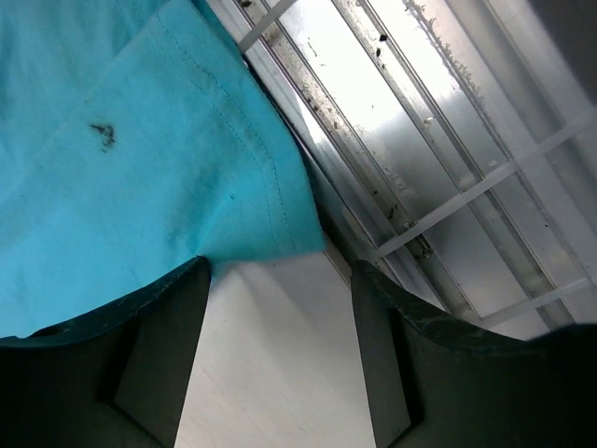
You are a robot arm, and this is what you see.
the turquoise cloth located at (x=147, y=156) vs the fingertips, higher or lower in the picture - Higher.
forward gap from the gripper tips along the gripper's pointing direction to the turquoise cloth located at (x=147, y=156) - 3.7 centimeters.
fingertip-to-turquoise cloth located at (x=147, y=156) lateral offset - Left 5.5 centimeters.
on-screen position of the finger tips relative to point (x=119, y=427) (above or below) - Above.
